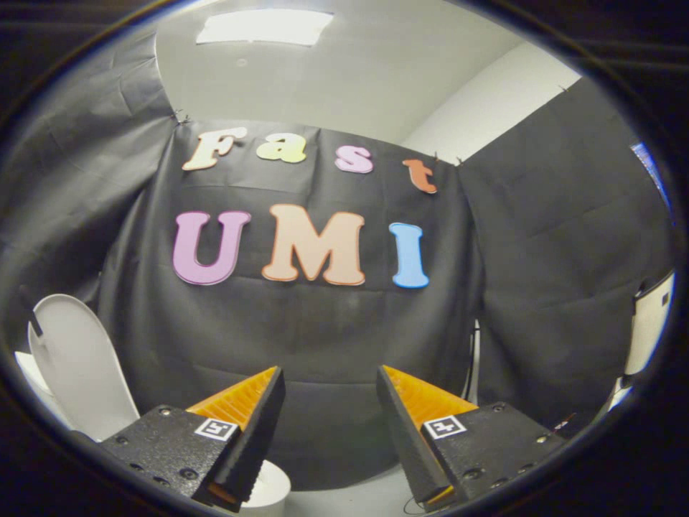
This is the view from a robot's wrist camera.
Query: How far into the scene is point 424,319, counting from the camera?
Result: Approx. 72.8cm.
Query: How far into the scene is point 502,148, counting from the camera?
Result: Approx. 92.3cm.
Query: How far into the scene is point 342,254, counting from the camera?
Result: Approx. 74.2cm.
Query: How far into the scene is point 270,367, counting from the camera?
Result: Approx. 53.9cm.
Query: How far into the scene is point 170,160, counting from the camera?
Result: Approx. 69.0cm.
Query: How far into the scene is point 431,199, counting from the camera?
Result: Approx. 103.6cm.
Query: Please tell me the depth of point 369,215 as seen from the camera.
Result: Approx. 84.9cm.
